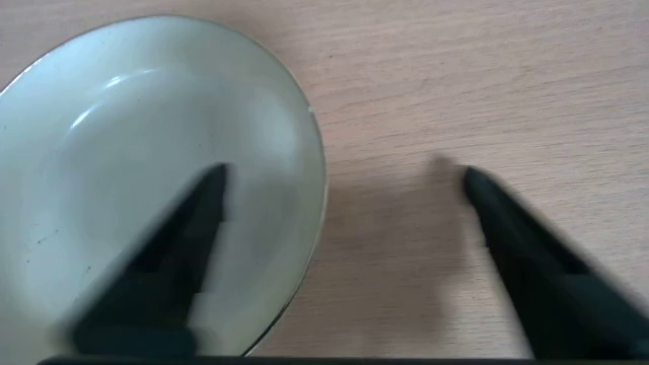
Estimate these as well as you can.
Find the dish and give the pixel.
[121, 183]

